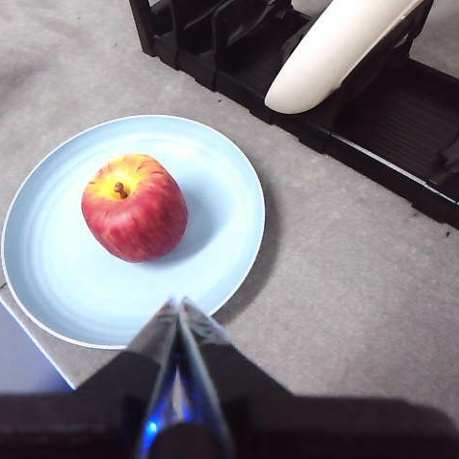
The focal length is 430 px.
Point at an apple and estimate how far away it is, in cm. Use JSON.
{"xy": [135, 207], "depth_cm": 27.3}
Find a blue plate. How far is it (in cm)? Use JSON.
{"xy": [55, 277], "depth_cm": 32.8}
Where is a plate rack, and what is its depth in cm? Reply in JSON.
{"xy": [401, 115], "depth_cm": 35.3}
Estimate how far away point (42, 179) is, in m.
0.362
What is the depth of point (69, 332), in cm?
29.2
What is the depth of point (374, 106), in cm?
36.0
